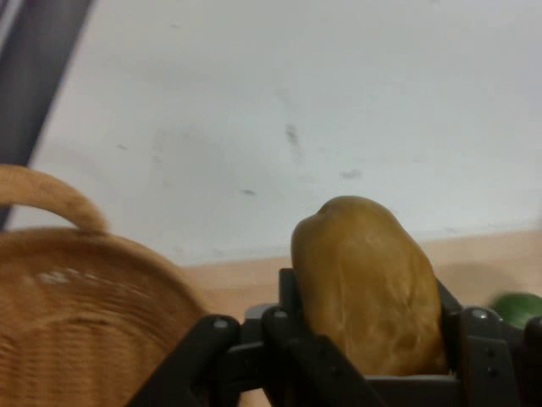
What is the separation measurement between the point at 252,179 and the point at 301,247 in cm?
25.9

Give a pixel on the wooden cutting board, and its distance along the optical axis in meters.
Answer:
[241,284], 0.380 meters

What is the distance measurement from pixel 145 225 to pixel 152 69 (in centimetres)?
14.4

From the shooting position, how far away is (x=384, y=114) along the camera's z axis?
1.402 feet

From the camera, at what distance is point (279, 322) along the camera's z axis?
130mm

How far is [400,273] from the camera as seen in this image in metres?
0.145

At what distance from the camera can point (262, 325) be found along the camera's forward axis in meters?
0.132

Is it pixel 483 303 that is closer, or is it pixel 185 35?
pixel 483 303

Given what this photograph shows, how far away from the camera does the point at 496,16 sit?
458mm

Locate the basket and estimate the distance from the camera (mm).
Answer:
[75,322], 352 mm

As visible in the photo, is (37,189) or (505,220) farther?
(505,220)

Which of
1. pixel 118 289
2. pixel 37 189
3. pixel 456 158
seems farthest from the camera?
pixel 456 158

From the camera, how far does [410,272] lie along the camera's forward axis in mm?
147

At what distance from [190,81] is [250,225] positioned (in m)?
0.143

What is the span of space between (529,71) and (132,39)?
34.5cm

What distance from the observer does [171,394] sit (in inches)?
3.96

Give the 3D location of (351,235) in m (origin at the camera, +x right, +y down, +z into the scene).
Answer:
(0.023, 0.009, 0.149)

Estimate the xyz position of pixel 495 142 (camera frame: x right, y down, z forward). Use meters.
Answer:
(0.180, -0.049, 0.414)

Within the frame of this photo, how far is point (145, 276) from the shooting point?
12.76 inches
